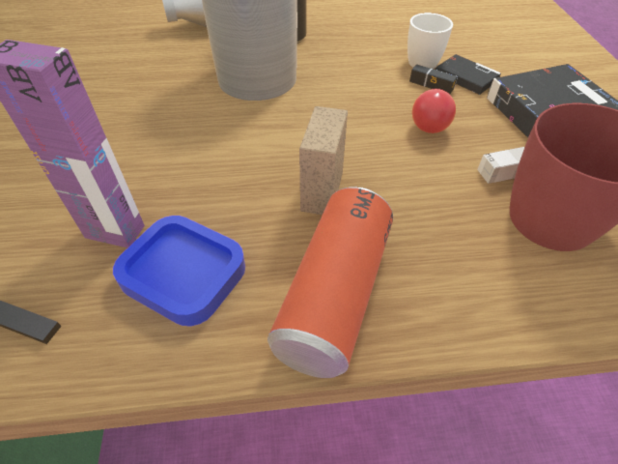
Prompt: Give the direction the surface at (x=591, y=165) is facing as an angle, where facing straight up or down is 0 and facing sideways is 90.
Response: About 82 deg

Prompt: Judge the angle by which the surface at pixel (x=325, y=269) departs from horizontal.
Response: About 9 deg

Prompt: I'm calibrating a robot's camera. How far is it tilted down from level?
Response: About 50 deg

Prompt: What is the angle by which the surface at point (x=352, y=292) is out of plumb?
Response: About 50 deg

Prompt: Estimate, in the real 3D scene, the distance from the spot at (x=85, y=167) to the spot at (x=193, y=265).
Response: About 102 millimetres

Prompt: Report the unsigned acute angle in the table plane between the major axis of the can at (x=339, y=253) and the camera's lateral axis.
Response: About 71 deg

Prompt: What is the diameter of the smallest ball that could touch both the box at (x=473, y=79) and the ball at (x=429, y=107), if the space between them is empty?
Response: About 71 millimetres

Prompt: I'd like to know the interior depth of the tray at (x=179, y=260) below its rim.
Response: About 8 millimetres

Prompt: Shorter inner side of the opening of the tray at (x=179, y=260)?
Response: About 57 millimetres

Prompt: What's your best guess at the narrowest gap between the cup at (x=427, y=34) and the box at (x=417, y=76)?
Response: About 14 millimetres

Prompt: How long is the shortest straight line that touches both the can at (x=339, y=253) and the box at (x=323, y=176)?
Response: About 7 millimetres

